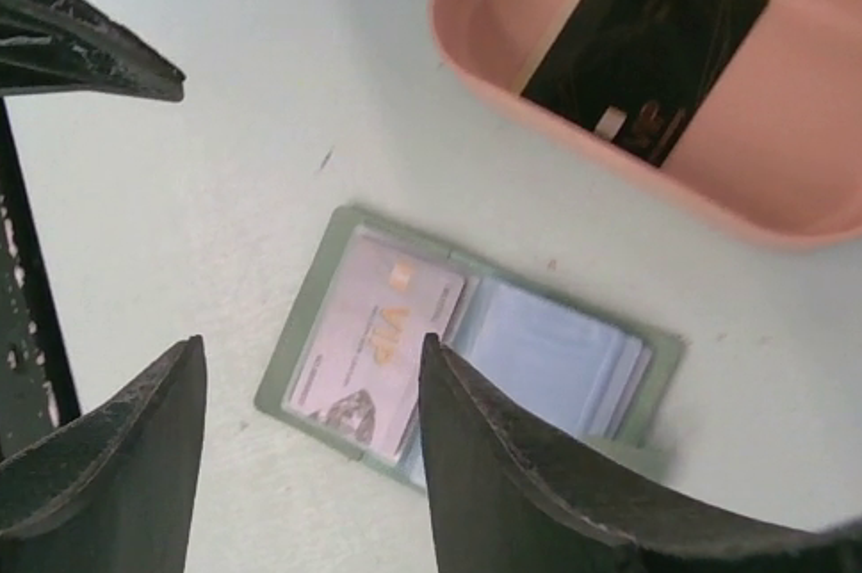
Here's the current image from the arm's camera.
the black VIP credit card @ (x=659, y=22) approach depth from the gripper tips:
20 cm
the pink tray @ (x=843, y=100) approach depth from the gripper tips:
16 cm
the black VIP credit card @ (x=659, y=22) L-R distance from jaws:
14 cm right
lateral gap from the jaws to the pink tray @ (x=843, y=100):
21 cm right
